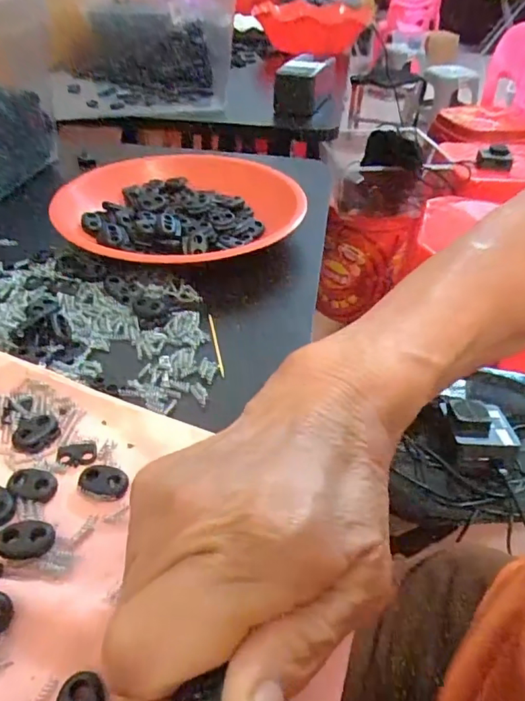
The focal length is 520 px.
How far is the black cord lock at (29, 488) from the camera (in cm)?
22.8
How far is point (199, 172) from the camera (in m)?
0.41
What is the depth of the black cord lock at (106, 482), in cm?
23.1
